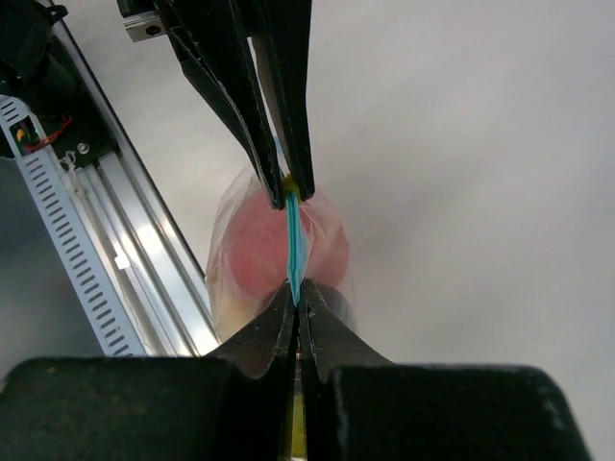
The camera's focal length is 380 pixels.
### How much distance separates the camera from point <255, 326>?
In this image, the depth of point <255, 326> is roughly 94 mm.

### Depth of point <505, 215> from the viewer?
From where the picture was taken, point <505, 215> is about 404 mm away.

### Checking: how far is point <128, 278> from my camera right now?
The distance from the camera to point <128, 278> is 415 mm.

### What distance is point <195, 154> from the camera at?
Relative to the camera, point <195, 154> sits at a depth of 448 mm.

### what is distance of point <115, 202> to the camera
The scene depth at point <115, 202> is 441 mm.

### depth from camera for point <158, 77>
Point <158, 77> has a depth from the camera of 479 mm.

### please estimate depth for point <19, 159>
The camera is separated from point <19, 159> by 461 mm.

